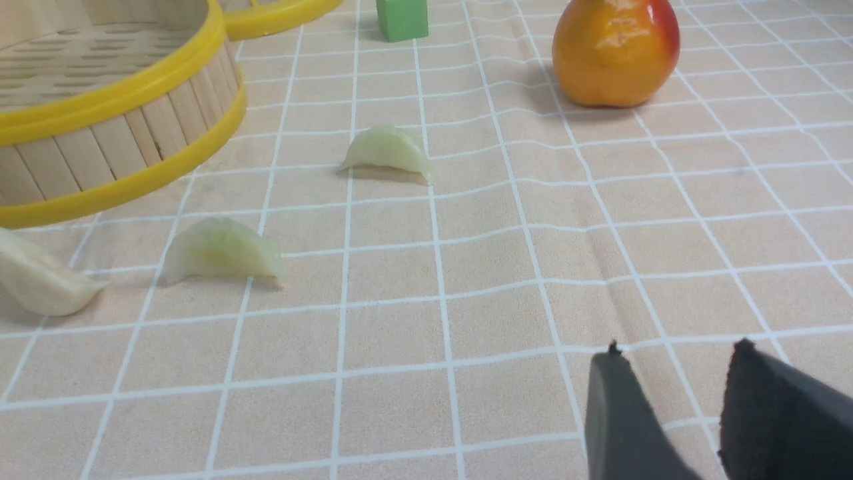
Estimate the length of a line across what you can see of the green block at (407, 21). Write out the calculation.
True size ≈ 4.1 cm
Edge pixels: (378, 21), (427, 21)
Size in the image = 427 - 378 = 49 px
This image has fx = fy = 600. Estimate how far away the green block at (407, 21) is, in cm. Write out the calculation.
Depth = focal length · true size / size in the image = 600 · 4.1 / 49 = 50.2 cm
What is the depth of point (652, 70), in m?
0.386
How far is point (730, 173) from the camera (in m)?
0.355
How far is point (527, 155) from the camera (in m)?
0.380
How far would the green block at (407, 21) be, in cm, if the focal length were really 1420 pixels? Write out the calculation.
Depth = focal length · true size / size in the image = 1420 · 4.1 / 49 = 118.8 cm
